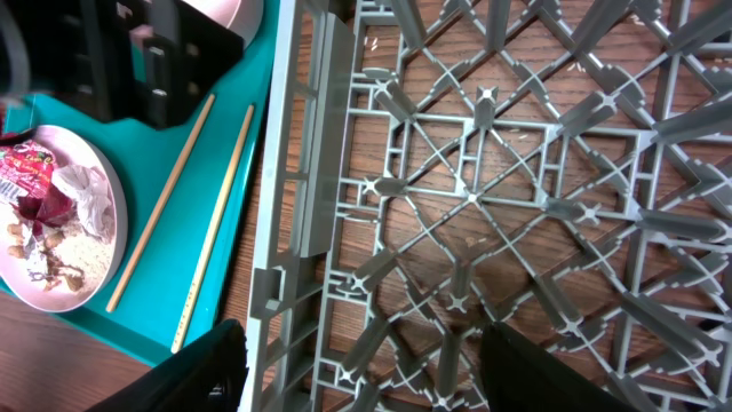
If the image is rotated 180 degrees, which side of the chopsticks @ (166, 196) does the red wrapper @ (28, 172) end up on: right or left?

right

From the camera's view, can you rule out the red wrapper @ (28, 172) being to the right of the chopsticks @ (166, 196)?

yes

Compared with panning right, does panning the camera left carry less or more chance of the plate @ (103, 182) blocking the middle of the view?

more

